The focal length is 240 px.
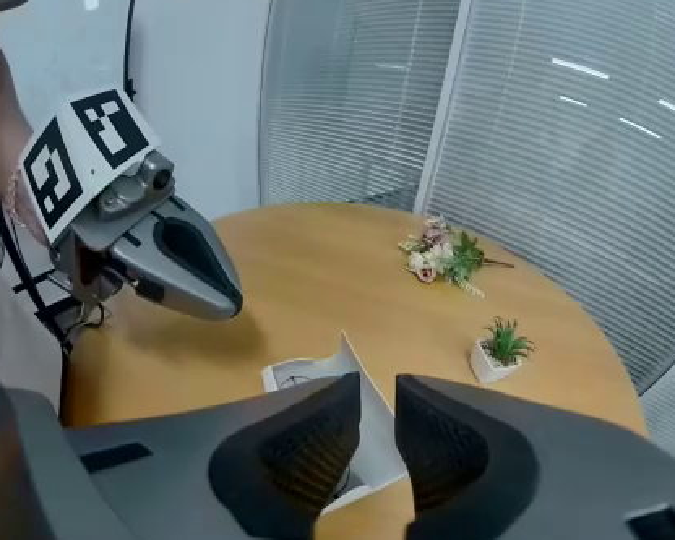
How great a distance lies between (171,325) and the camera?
13.09 inches

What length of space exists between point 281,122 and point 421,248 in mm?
1197

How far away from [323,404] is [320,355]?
250mm

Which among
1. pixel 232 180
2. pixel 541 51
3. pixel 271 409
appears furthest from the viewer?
pixel 232 180

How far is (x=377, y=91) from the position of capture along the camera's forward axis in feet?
2.66

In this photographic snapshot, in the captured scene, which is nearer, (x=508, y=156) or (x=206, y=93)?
(x=508, y=156)

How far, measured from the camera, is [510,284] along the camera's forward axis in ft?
1.63

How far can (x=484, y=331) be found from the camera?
1.221 ft

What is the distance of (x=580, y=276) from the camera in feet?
1.77

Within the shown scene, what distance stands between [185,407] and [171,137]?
4.806ft

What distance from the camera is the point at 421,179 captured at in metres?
0.80

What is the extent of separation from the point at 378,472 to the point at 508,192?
0.78m

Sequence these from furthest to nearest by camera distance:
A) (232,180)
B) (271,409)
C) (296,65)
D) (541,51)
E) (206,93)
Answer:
1. (232,180)
2. (206,93)
3. (296,65)
4. (541,51)
5. (271,409)

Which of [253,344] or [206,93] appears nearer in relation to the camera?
[253,344]

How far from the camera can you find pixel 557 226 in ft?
1.80

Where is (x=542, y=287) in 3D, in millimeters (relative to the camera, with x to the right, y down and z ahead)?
(515, 56, 495)

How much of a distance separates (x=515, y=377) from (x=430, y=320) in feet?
0.53

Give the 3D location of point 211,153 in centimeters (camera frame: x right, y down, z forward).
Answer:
(-77.9, -68.6, 133.4)

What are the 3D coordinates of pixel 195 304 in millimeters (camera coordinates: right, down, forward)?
(-106, 26, 174)

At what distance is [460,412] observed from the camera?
68 millimetres

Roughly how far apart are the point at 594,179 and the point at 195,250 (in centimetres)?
88.6

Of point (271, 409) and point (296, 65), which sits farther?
point (296, 65)

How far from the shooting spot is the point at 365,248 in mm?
566
